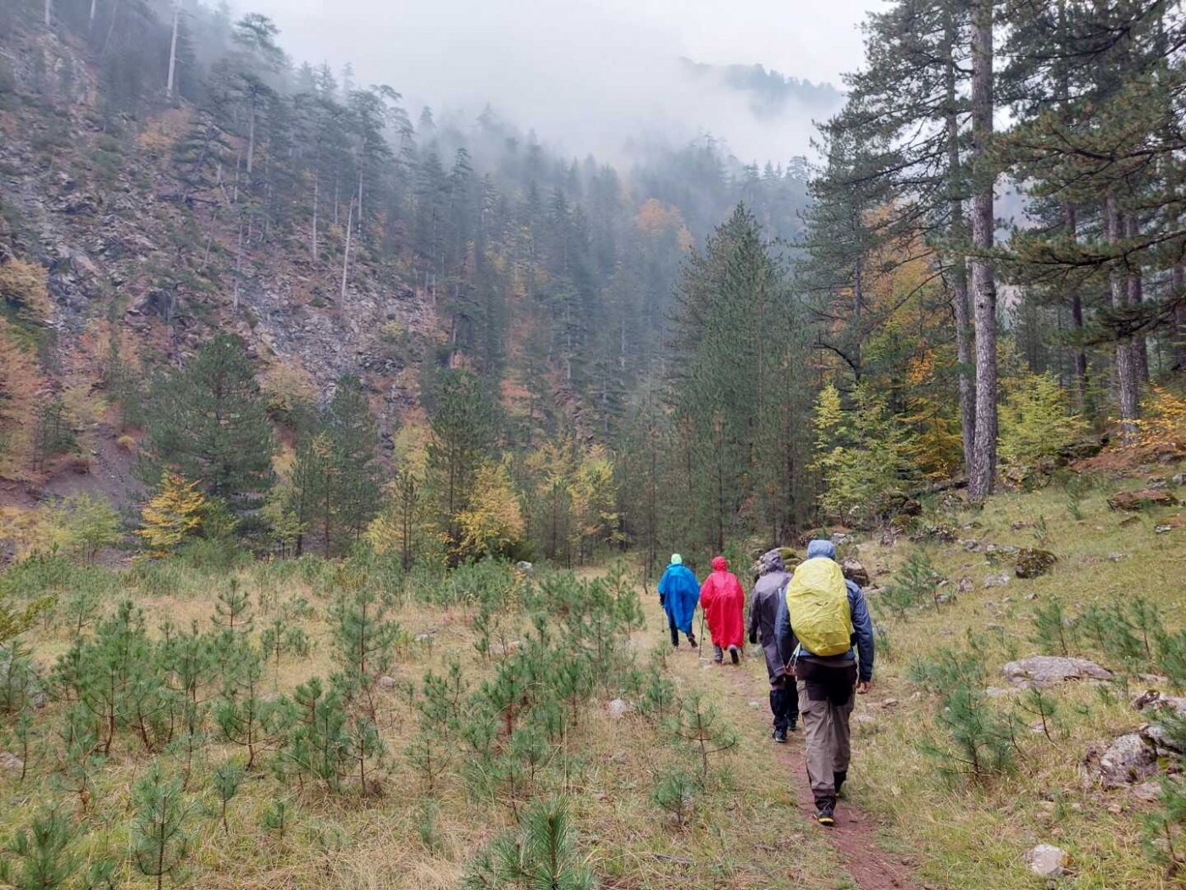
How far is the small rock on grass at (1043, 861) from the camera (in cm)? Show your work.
Edge pixels: (1025, 858), (1066, 858)
True span ≈ 19.7 cm
Span in the image = 1066 − 1025 = 41 px
Focal length ≈ 540 px
Distance from the camera = focal length × true span ÷ span in the image = 540 × 19.7 ÷ 41 = 259.5 cm
